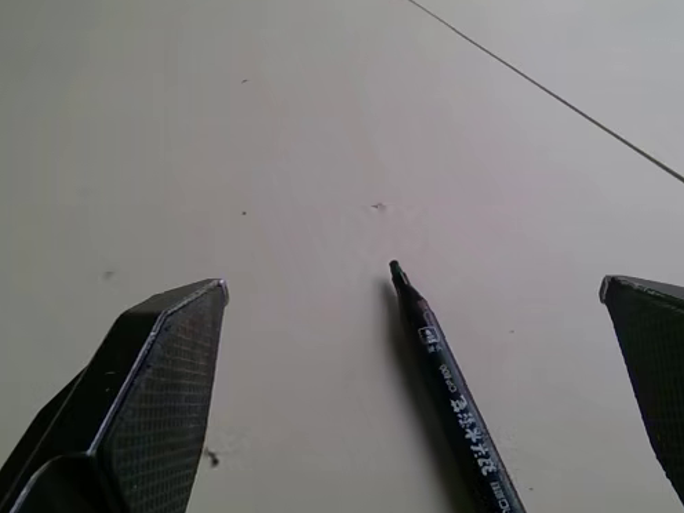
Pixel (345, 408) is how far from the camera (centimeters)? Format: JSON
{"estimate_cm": 14.4}
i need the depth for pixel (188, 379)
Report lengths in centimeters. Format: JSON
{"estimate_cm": 8.1}
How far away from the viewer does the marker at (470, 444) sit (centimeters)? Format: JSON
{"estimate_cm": 13.5}
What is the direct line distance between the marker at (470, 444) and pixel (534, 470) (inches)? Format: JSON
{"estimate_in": 0.6}
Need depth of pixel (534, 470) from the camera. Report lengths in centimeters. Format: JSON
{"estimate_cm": 13.0}
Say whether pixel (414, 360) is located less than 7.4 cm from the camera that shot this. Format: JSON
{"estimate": false}
